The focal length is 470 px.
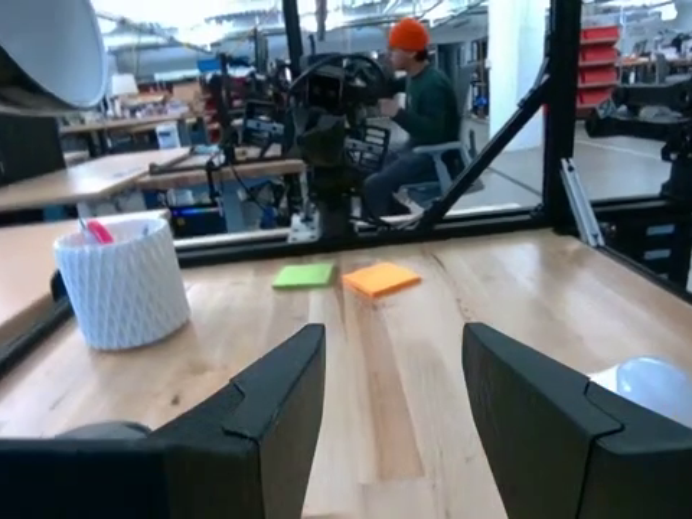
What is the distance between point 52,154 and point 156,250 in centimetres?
288.7

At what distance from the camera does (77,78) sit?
0.249m

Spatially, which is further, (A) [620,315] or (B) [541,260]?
(B) [541,260]

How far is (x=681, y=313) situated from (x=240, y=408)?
536mm

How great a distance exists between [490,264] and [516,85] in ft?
14.747

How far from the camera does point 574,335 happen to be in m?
0.449

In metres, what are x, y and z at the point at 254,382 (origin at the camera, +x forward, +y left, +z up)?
(0.074, 0.014, -0.020)

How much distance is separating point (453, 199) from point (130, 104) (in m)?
4.843

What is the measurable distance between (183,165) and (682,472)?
2.583 meters

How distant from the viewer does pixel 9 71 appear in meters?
0.211

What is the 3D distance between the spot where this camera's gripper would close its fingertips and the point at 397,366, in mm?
337

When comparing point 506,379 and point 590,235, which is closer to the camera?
point 506,379

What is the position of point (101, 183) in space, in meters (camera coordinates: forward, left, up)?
(2.135, 1.105, 0.342)

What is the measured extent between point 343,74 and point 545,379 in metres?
0.541

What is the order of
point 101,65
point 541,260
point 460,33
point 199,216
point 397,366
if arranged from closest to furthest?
point 101,65
point 397,366
point 541,260
point 199,216
point 460,33

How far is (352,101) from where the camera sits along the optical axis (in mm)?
578

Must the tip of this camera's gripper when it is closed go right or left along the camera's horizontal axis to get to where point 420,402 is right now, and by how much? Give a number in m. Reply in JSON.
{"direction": "right", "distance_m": 0.048}

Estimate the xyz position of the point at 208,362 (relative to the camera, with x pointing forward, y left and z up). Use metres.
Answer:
(0.481, 0.141, -0.106)

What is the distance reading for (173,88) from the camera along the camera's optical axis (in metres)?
4.993

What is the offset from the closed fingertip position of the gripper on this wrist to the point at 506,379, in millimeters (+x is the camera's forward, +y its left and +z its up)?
(-28, -15, -1)

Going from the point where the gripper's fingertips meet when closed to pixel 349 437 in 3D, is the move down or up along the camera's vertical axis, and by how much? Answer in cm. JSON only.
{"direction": "down", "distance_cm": 11.4}

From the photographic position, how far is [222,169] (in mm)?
2150

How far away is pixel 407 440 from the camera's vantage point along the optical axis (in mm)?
341

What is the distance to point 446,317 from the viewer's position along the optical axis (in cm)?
51.4

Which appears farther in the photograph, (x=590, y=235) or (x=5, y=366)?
(x=590, y=235)

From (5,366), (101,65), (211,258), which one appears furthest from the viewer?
(211,258)

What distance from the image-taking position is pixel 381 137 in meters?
0.584
